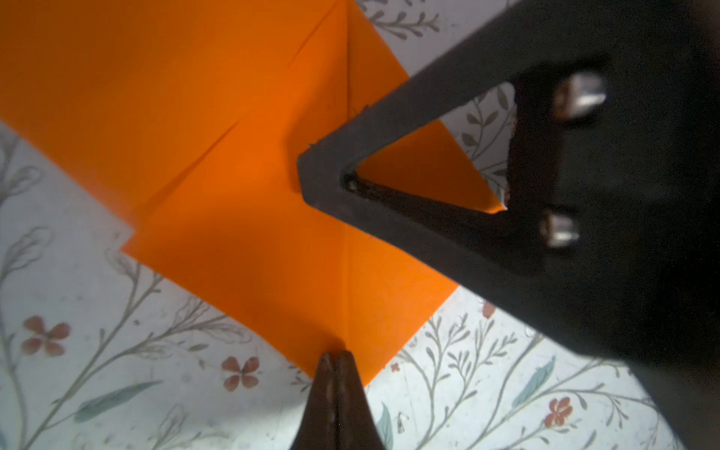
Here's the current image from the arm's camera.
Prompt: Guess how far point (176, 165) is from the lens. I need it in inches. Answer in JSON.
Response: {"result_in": 3.1}

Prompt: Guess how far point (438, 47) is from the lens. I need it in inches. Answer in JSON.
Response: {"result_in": 3.5}

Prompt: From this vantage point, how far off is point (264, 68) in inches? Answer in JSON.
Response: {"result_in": 3.1}

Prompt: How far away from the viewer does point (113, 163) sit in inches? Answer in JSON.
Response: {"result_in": 3.0}

